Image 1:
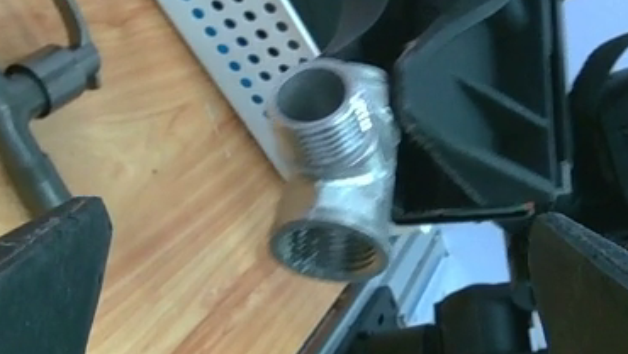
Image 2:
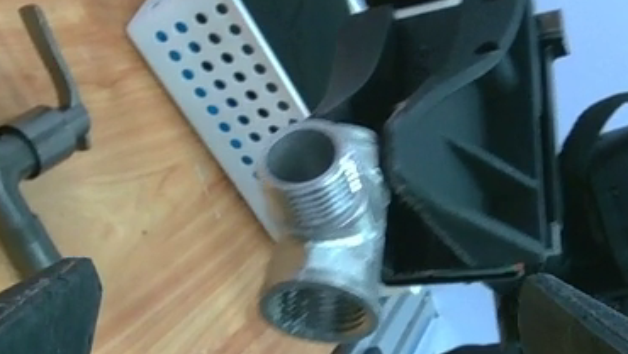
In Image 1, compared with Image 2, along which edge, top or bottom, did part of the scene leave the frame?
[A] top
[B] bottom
A
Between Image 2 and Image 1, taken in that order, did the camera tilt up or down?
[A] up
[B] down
B
